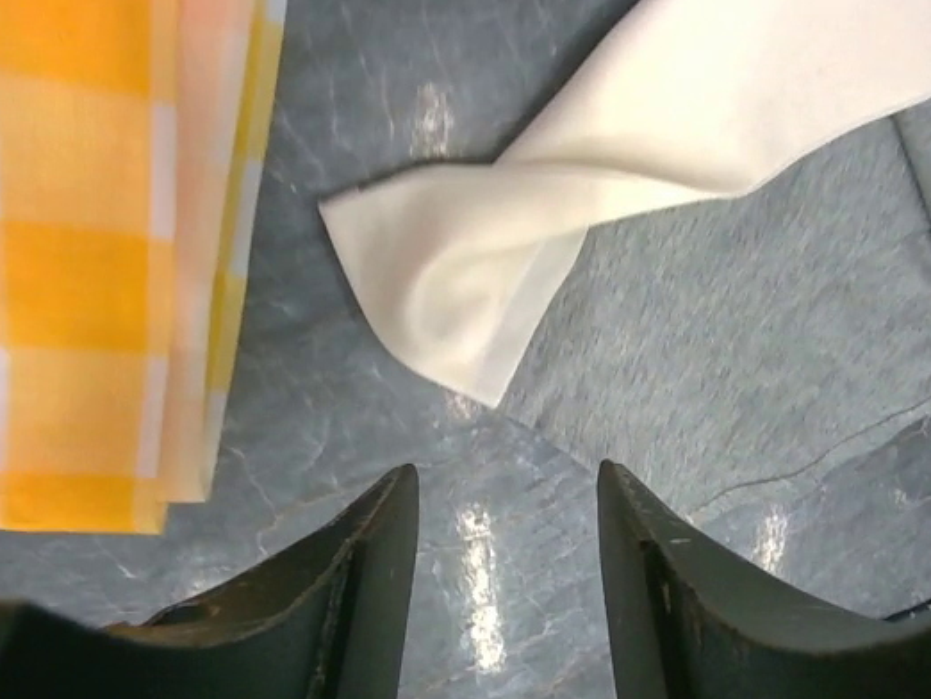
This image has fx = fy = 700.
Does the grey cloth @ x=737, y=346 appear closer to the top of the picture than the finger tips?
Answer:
Yes.
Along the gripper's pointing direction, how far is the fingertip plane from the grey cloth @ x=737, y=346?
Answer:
77 mm from the fingertips.
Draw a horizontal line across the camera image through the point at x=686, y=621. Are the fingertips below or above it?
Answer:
The fingertips appear above the point at x=686, y=621 in the camera image.
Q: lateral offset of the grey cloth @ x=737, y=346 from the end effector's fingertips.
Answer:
74 mm right, more or less.
